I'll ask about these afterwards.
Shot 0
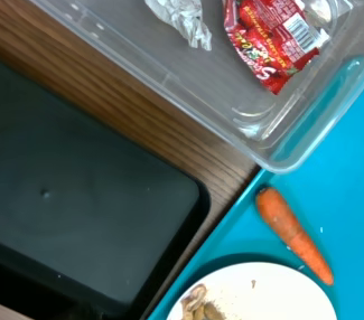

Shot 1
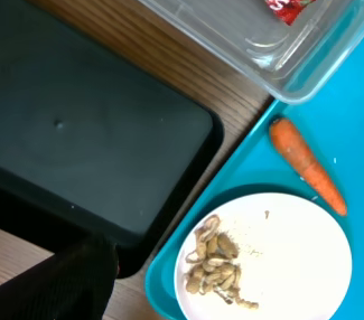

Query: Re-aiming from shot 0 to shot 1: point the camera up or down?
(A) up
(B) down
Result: (B)
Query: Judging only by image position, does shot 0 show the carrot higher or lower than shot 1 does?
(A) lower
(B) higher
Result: (A)
